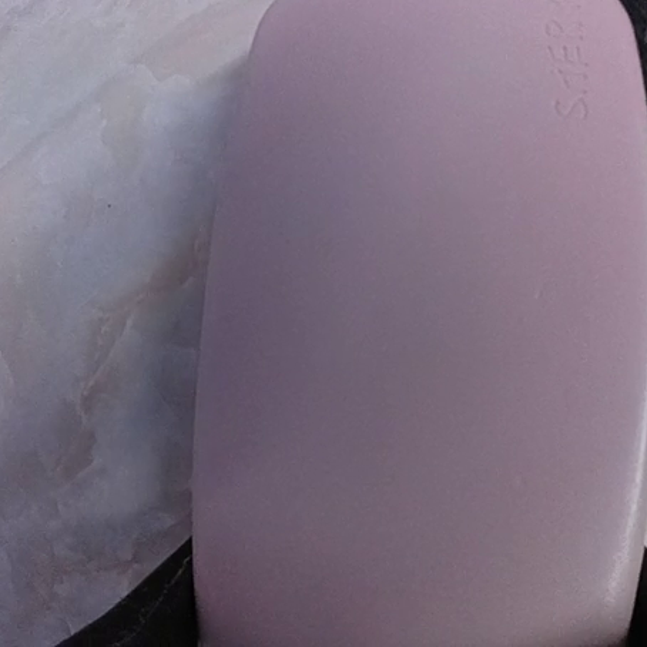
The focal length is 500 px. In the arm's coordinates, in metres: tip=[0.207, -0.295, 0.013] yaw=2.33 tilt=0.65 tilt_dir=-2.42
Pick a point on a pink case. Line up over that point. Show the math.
Pink case: pixel (425, 412)
Where the gripper would land: (406, 555)
Error right in the picture: about 0.001 m
Error up in the picture: about 0.030 m
Picture right, in the arm's axes = (cos(yaw), sin(yaw)) = (cos(2.33), sin(2.33)) = (-0.688, 0.725)
Picture up, in the arm's axes = (-sin(yaw), cos(yaw)) = (-0.725, -0.688)
Move = error right * picture right + error up * picture up = 0.001 * (-0.688, 0.725) + 0.030 * (-0.725, -0.688) = (-0.022, -0.020) m
Target = tip + move = (0.207, -0.295) + (-0.022, -0.020) = (0.185, -0.315) m
Length of the move = sqrt((-0.022)^2 + (-0.020)^2) = 0.030 m
Lined up already (within 0.02 m)? 0.030 >= 0.02, so no
